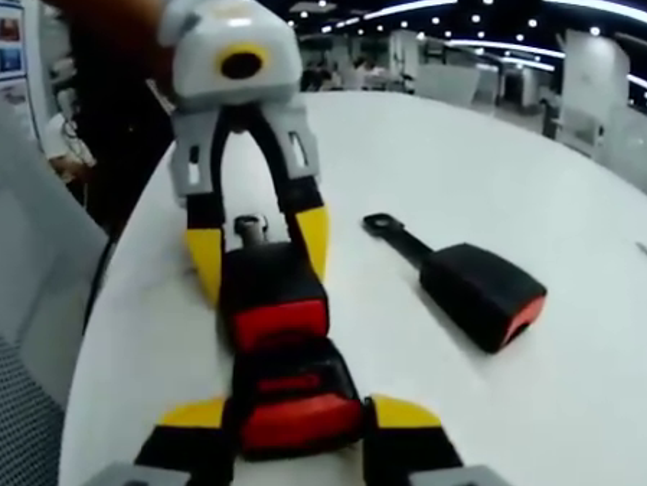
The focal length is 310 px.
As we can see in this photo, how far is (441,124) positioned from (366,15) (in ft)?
19.19

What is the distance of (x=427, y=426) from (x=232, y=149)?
0.50 metres

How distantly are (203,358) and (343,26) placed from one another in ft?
21.49

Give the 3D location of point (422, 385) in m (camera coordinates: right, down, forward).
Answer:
(0.049, 0.067, 0.129)

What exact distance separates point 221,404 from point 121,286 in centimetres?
15.1

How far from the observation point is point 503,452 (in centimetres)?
9.4

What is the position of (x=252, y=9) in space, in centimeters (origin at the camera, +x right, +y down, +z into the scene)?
(-3.5, -13.4, 13.2)

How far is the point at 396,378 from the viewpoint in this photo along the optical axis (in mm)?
133

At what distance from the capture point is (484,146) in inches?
21.80

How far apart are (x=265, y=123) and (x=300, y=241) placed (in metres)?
0.08

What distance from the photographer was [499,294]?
0.14 m

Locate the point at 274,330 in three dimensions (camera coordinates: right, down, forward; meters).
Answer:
(-0.022, 0.040, 0.133)

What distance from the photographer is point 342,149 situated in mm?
470

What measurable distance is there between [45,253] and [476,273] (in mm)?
288

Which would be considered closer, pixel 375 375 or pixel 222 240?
pixel 375 375

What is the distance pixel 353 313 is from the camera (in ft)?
0.56

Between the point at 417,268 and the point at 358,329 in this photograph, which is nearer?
the point at 358,329

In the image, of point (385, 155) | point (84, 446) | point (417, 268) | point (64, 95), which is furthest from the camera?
point (64, 95)

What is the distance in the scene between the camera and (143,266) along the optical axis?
0.21 meters

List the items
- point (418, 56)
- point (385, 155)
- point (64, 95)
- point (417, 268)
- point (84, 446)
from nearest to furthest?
1. point (84, 446)
2. point (417, 268)
3. point (385, 155)
4. point (64, 95)
5. point (418, 56)

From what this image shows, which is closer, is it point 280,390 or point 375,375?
point 280,390

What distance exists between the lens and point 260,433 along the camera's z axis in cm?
9.1

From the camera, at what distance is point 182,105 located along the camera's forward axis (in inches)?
6.26
